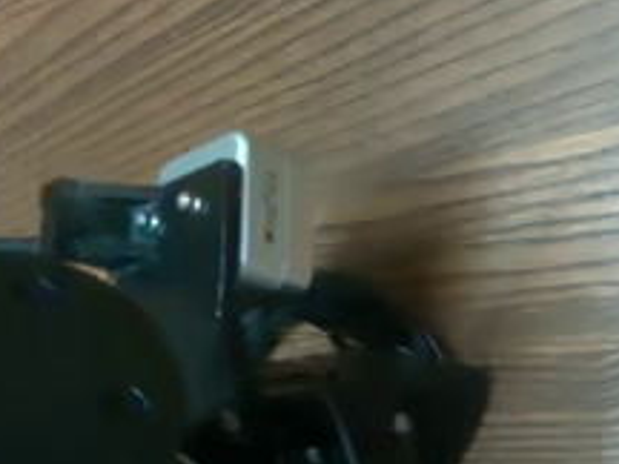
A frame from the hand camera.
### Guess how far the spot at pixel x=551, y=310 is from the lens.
The spot at pixel x=551, y=310 has a depth from the camera of 0.308 m.

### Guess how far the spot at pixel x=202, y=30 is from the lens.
The spot at pixel x=202, y=30 has a depth from the camera of 0.400 m.

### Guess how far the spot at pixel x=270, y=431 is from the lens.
The spot at pixel x=270, y=431 has a depth from the camera of 0.229 m.

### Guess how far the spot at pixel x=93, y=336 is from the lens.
The spot at pixel x=93, y=336 has a depth from the camera of 0.150 m.

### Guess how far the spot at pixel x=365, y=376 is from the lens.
The spot at pixel x=365, y=376 has a depth from the camera of 0.225 m.

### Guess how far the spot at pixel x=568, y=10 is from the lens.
The spot at pixel x=568, y=10 has a depth from the camera of 0.311 m.

